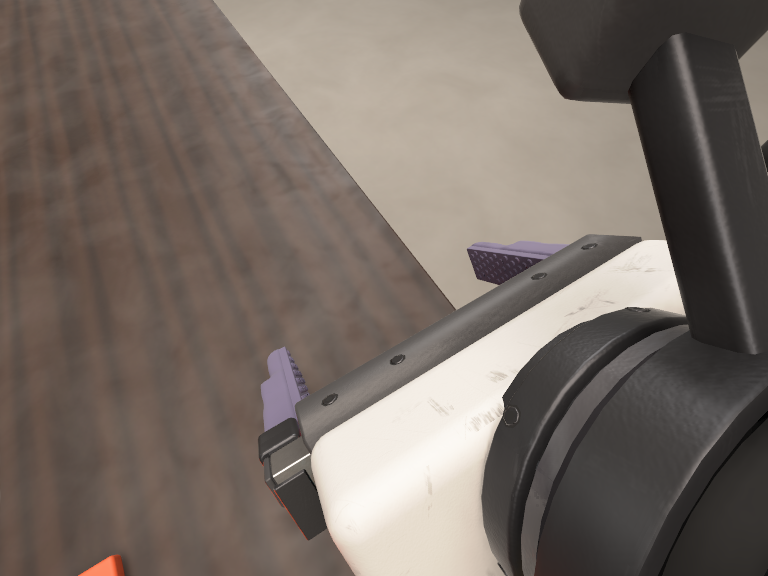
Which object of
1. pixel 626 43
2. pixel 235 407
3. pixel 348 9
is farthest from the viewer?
pixel 348 9

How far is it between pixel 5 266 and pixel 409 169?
4.127 feet

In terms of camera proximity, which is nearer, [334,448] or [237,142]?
[334,448]

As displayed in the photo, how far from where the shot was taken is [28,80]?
1.290ft

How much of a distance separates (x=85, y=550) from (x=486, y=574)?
21.7 cm

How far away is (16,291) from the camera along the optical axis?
26.5cm

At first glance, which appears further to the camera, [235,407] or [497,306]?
[235,407]

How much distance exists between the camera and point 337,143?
1484 mm

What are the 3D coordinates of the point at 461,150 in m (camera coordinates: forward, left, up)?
(1.443, -0.295, 0.524)

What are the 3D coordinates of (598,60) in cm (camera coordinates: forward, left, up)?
(4.8, -2.7, 2.9)

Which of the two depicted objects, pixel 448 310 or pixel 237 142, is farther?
pixel 237 142

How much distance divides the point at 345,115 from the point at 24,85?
129.9 centimetres

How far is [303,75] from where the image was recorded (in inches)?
67.58

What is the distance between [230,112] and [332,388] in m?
0.344

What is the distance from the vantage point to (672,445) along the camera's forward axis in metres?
0.043

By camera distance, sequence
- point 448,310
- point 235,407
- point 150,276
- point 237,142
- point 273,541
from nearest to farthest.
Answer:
1. point 273,541
2. point 235,407
3. point 448,310
4. point 150,276
5. point 237,142

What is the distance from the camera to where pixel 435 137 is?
1483mm

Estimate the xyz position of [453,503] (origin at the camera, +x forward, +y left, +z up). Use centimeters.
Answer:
(6.8, -1.3, -3.9)

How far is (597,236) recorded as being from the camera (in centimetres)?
12.4

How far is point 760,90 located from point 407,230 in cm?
163.1

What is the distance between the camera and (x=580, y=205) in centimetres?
129.1

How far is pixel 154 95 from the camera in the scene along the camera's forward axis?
0.374 metres

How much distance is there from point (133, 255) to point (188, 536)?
192 millimetres
